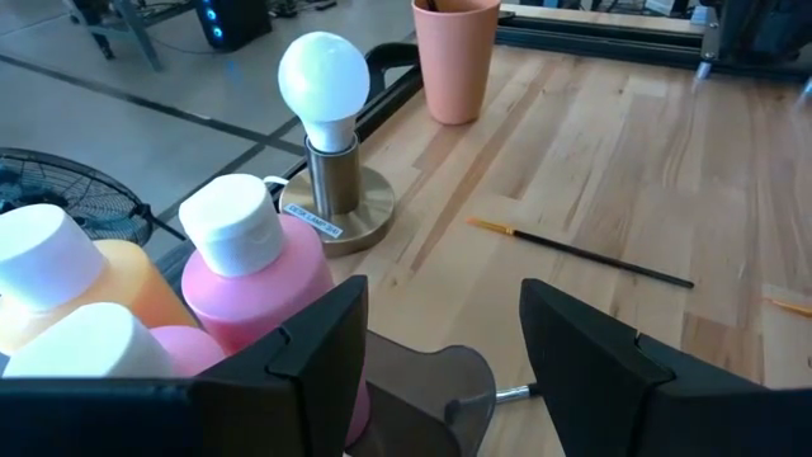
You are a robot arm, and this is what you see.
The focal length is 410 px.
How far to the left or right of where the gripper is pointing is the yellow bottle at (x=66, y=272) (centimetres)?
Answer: 11.6 cm to the left, approximately.
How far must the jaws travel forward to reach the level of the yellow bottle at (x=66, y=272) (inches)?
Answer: It's 0.7 in.
